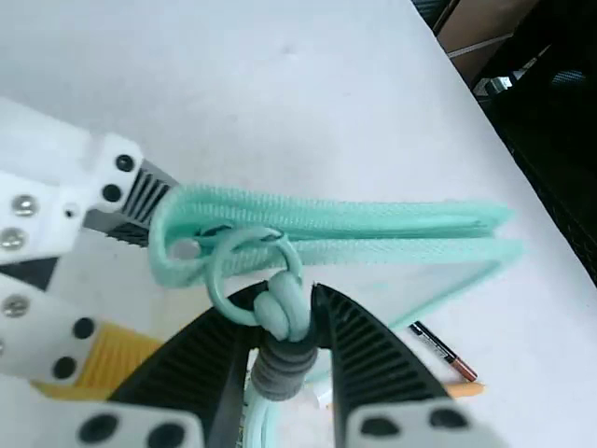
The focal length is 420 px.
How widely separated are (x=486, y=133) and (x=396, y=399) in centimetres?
46.5

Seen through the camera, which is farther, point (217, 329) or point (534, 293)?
point (534, 293)

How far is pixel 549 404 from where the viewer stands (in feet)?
1.27

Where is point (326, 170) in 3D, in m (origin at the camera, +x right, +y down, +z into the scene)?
(0.017, -0.050, 0.390)

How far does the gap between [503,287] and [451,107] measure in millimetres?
207

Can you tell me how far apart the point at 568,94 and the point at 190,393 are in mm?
663

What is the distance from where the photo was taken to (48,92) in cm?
32.4

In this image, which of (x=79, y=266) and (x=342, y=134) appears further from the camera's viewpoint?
(x=342, y=134)

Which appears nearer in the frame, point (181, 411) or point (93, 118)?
point (181, 411)

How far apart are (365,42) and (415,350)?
12.95 inches

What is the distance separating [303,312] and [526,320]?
370mm

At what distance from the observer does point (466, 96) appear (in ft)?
1.63

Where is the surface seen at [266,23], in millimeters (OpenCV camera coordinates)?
(-42, -202, 426)

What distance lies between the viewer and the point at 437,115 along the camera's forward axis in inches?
18.45

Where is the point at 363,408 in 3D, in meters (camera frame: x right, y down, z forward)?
(0.011, 0.035, 0.081)

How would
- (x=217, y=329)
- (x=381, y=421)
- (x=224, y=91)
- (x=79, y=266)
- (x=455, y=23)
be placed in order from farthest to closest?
(x=455, y=23), (x=224, y=91), (x=79, y=266), (x=217, y=329), (x=381, y=421)

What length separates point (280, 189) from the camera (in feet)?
1.20

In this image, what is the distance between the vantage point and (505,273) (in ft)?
1.39

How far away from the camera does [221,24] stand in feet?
1.33

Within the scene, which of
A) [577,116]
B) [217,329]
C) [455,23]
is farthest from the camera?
[455,23]

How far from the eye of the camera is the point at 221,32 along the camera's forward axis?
0.40 meters

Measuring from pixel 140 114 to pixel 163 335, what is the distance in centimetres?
17.8

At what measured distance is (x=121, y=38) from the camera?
0.36 m
